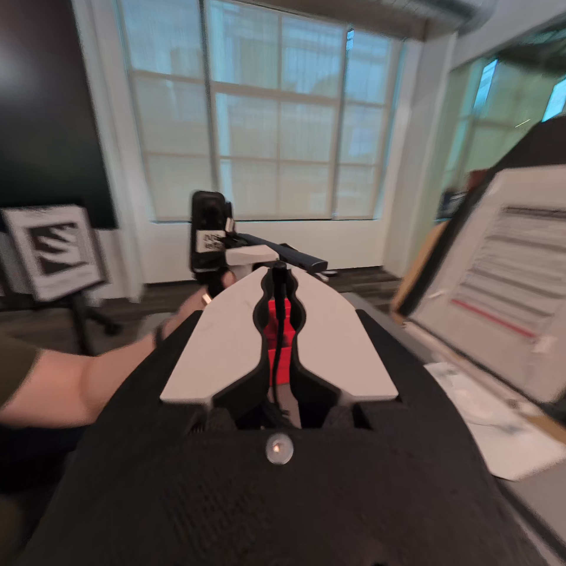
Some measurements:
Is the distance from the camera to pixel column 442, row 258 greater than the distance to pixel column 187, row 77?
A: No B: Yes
A
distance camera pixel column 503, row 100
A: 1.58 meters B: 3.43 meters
B
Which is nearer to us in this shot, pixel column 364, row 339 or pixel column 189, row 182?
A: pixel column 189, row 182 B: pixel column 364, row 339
B
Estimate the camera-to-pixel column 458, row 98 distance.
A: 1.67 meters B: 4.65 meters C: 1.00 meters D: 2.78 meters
D
